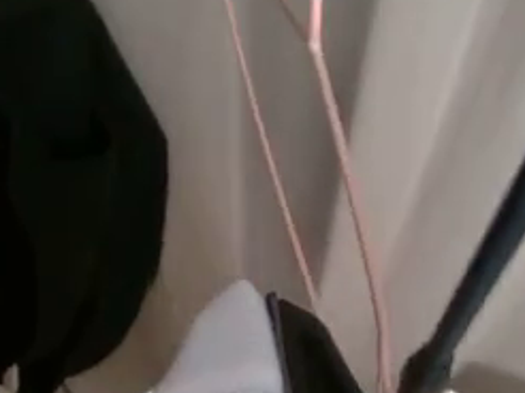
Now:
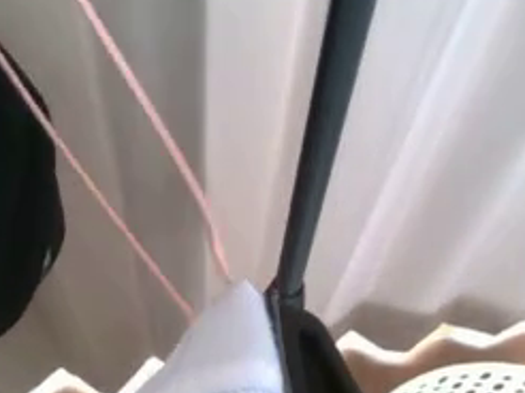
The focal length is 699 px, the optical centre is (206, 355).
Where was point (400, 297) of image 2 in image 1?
[509, 358]
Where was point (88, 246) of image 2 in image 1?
[202, 282]
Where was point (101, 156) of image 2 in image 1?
[230, 197]
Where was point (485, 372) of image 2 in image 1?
out of view
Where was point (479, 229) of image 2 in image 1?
out of view
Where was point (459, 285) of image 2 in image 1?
out of view
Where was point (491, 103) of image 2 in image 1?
out of view
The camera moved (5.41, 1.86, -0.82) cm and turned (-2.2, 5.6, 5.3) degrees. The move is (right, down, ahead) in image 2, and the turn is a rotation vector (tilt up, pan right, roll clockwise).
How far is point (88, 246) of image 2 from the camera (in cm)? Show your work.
Same point in image 1: (202, 282)
Lens distortion: small
Corrected for the turn = (202, 282) rotated by (2.2, -5.6, -5.3) degrees = (125, 258)
Parallax in x = 125 − 88 = 37 px
Pixels from centre = 125 − 206 = -81 px
Depth = (focal length × move right − pixels from centre × move ahead) / parallax = (699 × 5.41 − (-81) × (-0.82)) / 37 = (3781.59 − 66.42) / 37 = 3715.17 / 37 = 100.4 cm
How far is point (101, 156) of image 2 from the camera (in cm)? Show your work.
Same point in image 1: (230, 197)
Lens distortion: small
Corrected for the turn = (230, 197) rotated by (2.2, -5.6, -5.3) degrees = (145, 170)
Parallax in x = 145 − 101 = 44 px
Pixels from centre = 145 − 206 = -61 px
Depth = (focal length × move right − pixels from centre × move ahead) / parallax = (699 × 5.41 − (-61) × (-0.82)) / 44 = (3781.59 − 50.02) / 44 = 3731.57 / 44 = 84.8 cm
